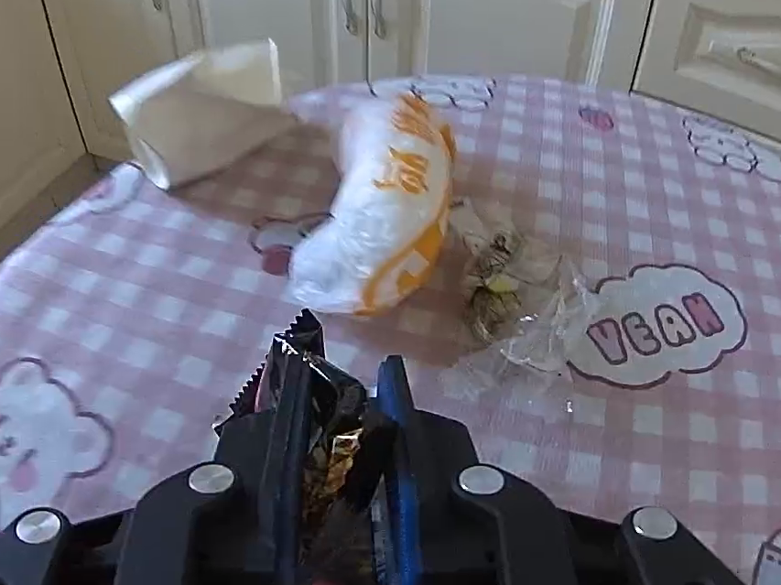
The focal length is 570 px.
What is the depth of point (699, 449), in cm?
16.9
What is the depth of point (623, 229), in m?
0.254
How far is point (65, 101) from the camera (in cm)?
130.6
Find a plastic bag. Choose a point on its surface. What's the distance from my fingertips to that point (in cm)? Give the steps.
Where the fingertips would meet: pixel (344, 387), depth: about 12.9 cm
Plastic bag: pixel (379, 244), depth: about 19.2 cm
Ahead = object depth - fingertip depth = 19.2 - 12.9 = 6.3 cm
Right of the fingertips: about 1.2 cm
Down from the fingertips: about -3.2 cm
Straight-line distance = sqrt(ahead^2 + right^2 + down^2) = sqrt(6.3^2 + 1.2^2 + (-3.2)^2) = 7.2 cm
